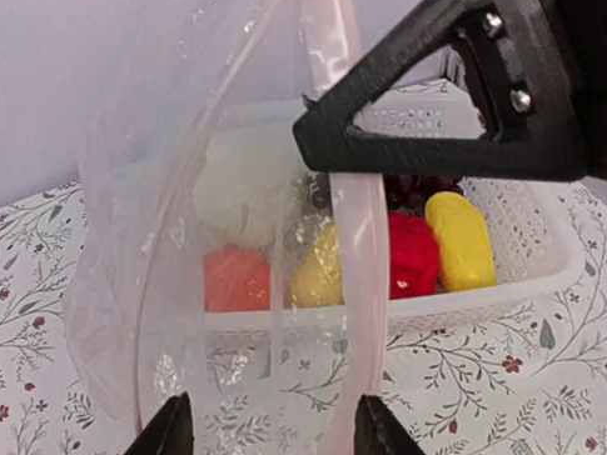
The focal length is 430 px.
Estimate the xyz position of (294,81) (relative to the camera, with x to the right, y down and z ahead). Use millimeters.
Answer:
(-11, -213, 601)

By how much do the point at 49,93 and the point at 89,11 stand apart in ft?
0.385

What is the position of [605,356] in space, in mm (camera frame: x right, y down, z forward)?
(285, 125, 324)

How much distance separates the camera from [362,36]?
60.5 cm

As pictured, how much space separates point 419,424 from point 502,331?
0.119 m

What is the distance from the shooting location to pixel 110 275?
1.352 feet

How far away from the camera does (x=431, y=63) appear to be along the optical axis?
69.3cm

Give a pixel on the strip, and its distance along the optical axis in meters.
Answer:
(358, 268), 0.122 meters

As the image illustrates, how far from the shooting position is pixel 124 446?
29.5 centimetres

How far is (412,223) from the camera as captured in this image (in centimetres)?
37.2

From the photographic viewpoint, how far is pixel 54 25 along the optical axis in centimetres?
40.6

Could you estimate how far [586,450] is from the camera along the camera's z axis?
10.59 inches

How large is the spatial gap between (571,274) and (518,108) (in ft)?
0.750

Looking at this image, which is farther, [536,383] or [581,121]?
[536,383]

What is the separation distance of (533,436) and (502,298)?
0.136 metres

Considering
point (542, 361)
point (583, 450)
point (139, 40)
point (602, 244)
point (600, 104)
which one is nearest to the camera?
point (600, 104)

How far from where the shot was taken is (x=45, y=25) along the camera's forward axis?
1.315ft

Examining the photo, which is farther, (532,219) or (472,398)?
(532,219)
